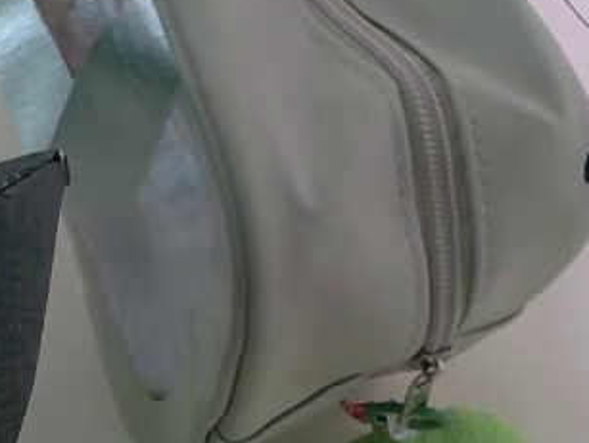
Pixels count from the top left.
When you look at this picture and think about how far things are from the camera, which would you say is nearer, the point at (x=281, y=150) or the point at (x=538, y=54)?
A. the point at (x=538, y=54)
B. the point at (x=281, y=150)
B
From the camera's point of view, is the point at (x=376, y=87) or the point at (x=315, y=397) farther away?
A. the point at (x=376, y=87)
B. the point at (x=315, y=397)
B
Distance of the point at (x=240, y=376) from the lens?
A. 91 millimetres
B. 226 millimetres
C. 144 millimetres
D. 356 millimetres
C
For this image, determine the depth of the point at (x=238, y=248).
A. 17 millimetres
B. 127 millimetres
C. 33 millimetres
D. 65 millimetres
B
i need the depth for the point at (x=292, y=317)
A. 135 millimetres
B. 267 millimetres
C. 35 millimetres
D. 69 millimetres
A
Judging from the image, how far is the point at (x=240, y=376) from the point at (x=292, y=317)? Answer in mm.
17 millimetres.
